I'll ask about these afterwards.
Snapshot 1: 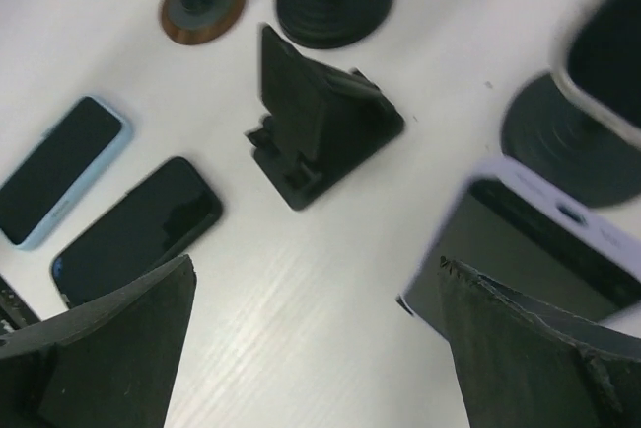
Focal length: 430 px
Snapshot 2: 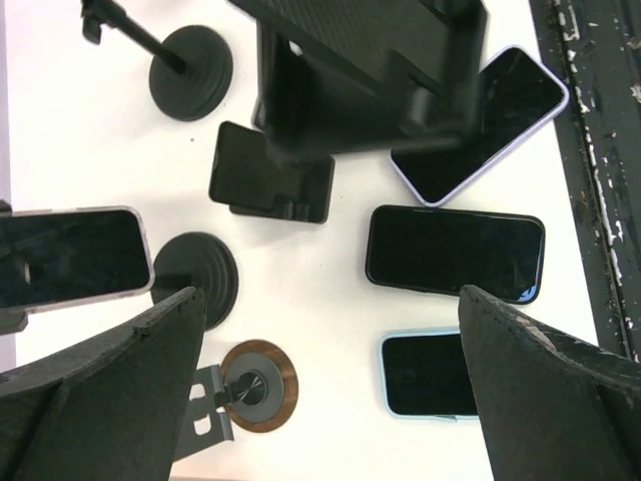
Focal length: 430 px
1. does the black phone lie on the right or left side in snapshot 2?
Right
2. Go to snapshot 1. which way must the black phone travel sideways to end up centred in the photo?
Right
